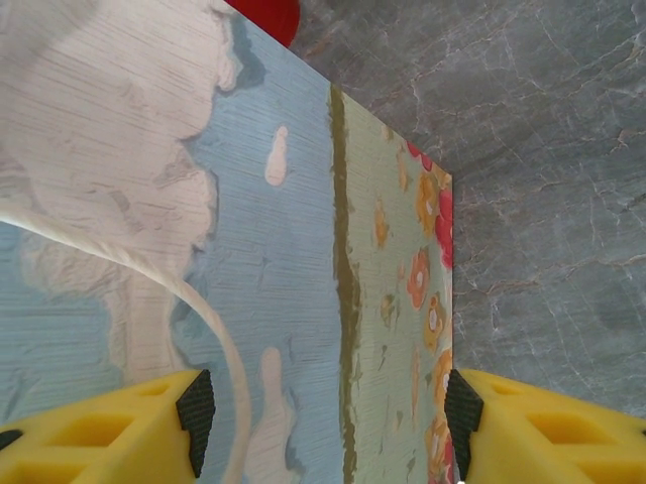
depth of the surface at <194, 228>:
10.4 centimeters
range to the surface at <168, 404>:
7.2 centimeters
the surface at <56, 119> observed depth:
8.0 centimeters
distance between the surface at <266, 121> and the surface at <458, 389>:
9.5 centimeters
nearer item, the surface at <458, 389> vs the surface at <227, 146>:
the surface at <458, 389>
